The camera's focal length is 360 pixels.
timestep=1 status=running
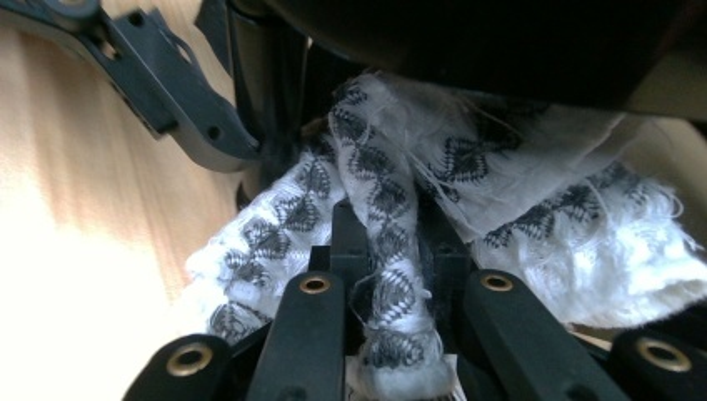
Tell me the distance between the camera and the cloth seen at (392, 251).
8.0 cm
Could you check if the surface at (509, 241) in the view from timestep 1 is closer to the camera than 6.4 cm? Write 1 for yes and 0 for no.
0
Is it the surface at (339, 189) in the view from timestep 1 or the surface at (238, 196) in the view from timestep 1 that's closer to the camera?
The surface at (339, 189) in the view from timestep 1
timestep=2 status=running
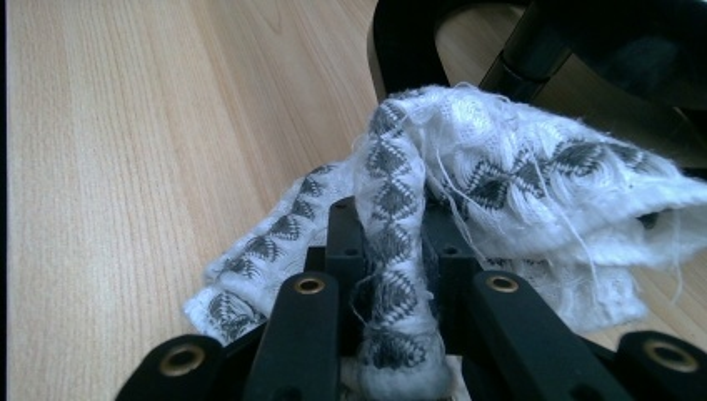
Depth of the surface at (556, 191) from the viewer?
8.5 cm
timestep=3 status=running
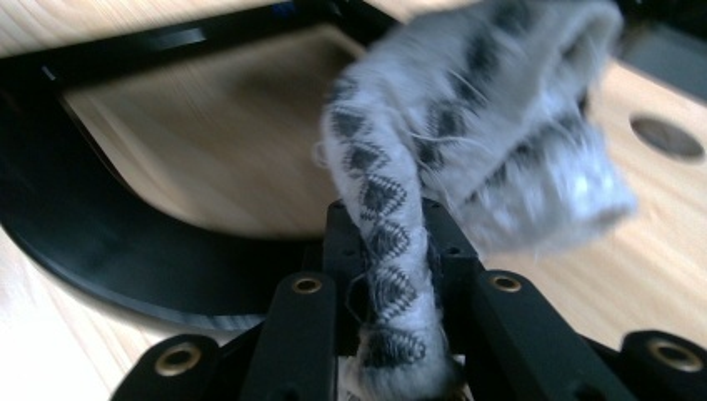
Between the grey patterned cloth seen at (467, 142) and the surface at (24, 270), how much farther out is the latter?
3.3 cm
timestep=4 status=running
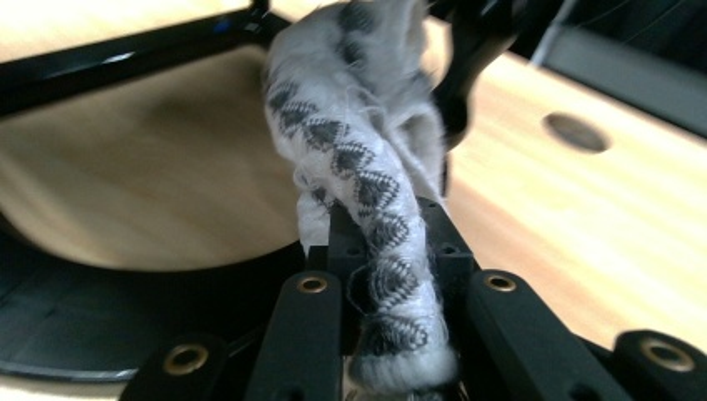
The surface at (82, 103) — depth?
20.5 cm
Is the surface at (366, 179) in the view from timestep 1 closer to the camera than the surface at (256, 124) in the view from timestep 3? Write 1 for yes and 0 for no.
1
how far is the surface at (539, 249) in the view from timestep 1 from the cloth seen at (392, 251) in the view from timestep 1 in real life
4.0 cm
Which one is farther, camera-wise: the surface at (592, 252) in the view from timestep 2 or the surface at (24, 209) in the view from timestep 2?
The surface at (24, 209) in the view from timestep 2
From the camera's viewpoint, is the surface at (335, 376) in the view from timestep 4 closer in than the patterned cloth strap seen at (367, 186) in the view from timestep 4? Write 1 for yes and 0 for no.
1
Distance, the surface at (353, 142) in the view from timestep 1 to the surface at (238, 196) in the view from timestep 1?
5.9 cm
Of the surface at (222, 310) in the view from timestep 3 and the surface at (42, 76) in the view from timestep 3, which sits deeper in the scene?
The surface at (42, 76) in the view from timestep 3
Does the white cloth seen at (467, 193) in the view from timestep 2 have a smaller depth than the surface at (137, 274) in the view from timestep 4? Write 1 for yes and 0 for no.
1
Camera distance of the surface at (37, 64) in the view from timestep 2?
16.1 cm
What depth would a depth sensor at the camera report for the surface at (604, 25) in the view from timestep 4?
126.0 cm
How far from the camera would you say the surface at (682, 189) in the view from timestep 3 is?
22.0 cm
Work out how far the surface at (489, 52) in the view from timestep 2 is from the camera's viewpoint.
24.4 cm
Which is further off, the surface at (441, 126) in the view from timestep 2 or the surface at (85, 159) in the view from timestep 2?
The surface at (85, 159) in the view from timestep 2
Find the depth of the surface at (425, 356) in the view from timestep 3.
6.8 cm
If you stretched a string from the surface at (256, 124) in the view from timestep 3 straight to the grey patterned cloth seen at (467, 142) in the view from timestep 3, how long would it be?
13.4 cm
